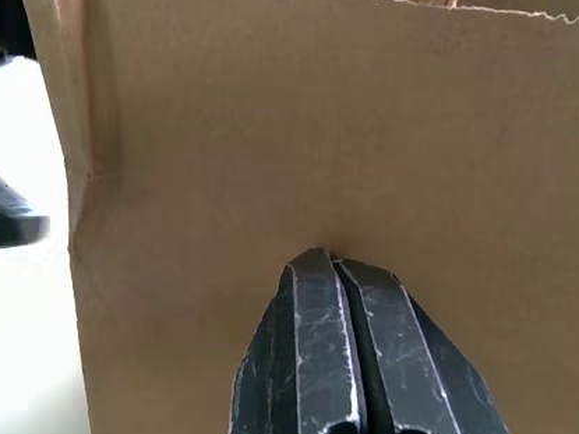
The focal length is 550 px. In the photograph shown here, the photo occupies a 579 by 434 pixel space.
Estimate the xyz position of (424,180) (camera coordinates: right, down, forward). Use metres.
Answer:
(0.023, -0.006, 0.091)

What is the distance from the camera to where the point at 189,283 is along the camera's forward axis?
0.109 meters

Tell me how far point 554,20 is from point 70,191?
0.283ft

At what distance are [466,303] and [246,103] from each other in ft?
0.171

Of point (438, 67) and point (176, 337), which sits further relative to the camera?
point (176, 337)

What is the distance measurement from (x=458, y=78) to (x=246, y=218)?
43mm

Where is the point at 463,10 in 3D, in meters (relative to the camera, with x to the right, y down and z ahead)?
(0.025, -0.029, 0.077)

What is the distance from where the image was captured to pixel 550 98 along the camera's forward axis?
80 mm

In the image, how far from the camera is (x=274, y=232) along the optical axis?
99 millimetres

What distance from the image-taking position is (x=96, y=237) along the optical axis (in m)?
0.108

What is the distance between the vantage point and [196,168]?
0.321 feet

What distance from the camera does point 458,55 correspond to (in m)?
0.080

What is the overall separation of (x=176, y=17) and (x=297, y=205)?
1.49 inches

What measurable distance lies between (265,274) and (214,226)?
0.51 inches

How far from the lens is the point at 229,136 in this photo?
0.097 metres

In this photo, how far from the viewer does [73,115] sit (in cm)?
9.4

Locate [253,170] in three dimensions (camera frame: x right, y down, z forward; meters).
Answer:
(-0.006, -0.008, 0.097)

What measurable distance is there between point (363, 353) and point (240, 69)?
0.053 m

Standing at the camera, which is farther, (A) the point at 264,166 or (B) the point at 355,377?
(A) the point at 264,166

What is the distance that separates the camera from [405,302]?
7.9 cm
